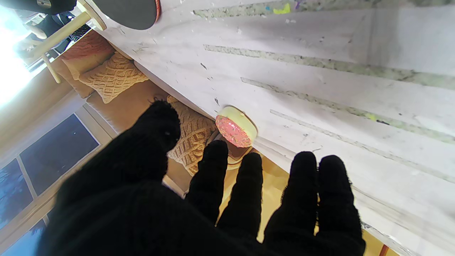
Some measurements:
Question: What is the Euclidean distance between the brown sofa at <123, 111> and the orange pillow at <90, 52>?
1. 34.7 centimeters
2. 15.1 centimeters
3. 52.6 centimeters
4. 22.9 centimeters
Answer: 1. 34.7 centimeters

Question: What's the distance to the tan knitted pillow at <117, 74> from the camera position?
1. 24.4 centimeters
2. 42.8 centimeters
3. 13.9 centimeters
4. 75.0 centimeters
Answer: 4. 75.0 centimeters

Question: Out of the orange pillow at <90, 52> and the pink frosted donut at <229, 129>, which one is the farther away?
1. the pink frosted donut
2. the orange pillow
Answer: 2. the orange pillow

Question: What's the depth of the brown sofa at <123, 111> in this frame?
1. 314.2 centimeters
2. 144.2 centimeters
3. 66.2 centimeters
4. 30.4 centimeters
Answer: 3. 66.2 centimeters

